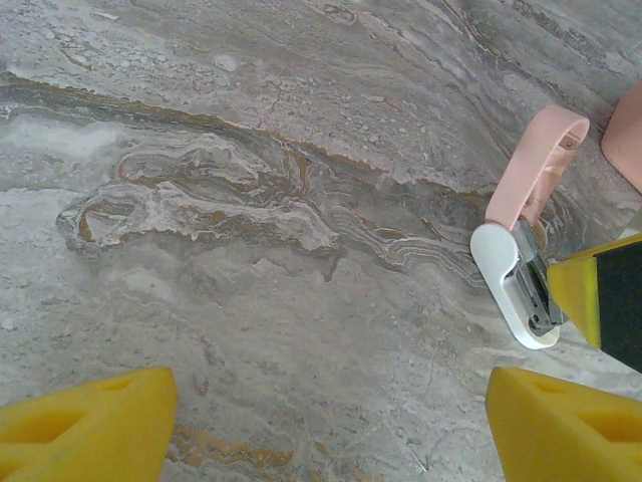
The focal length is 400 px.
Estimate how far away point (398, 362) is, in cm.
16.2
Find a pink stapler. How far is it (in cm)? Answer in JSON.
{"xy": [507, 245], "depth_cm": 18.3}
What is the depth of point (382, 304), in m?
0.170
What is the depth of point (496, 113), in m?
0.266
